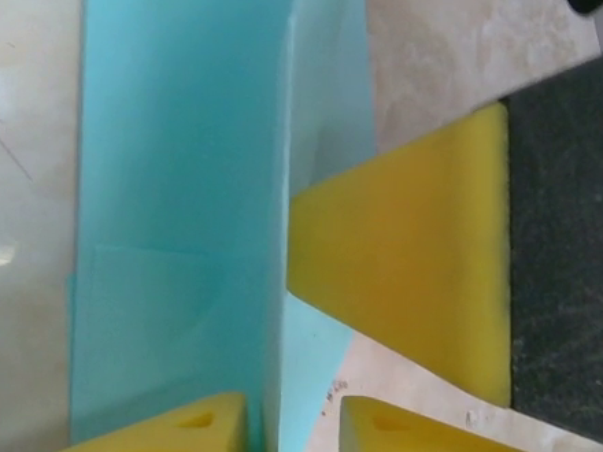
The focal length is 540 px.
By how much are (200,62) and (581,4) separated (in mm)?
86

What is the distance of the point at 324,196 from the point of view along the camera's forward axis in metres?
0.076

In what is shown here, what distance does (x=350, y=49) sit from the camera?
0.164 meters

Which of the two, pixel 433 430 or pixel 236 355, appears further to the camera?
pixel 236 355

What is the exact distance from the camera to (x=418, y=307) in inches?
2.45

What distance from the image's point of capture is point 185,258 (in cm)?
10.6

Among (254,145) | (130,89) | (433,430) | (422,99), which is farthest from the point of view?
(422,99)

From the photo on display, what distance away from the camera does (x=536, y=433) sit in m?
0.236

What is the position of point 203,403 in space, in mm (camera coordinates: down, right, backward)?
(28, -15, -85)

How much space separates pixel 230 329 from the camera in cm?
11.1

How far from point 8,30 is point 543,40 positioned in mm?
337

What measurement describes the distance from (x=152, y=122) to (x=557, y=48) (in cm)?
34.4

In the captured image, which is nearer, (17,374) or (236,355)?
(17,374)

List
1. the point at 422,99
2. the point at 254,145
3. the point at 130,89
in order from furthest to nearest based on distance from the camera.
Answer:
the point at 422,99 > the point at 254,145 > the point at 130,89

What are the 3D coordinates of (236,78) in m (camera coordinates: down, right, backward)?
(-0.034, -0.015, -0.124)

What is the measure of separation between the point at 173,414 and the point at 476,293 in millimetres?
49

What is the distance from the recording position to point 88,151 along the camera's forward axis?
0.094 meters

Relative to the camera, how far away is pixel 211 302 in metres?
0.109

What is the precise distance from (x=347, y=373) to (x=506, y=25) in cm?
22.9

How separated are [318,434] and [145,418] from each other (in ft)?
0.161

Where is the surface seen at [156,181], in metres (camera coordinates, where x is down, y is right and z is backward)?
(-0.009, -0.028, -0.103)

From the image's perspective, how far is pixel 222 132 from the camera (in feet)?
0.388
